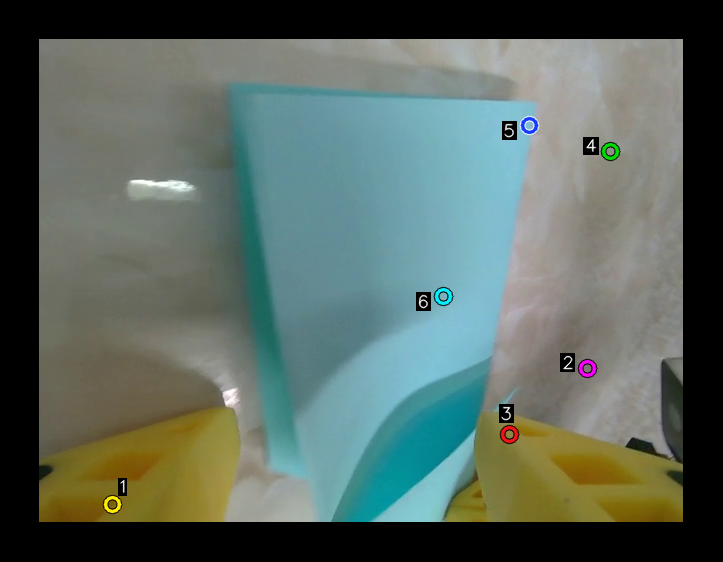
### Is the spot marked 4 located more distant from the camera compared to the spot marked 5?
yes

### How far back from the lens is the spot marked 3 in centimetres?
7.6

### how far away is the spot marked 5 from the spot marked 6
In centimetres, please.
6.5

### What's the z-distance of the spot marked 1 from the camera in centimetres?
5.6

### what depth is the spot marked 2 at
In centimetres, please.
23.3

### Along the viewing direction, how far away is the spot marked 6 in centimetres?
13.2

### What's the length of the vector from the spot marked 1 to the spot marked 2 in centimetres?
24.8

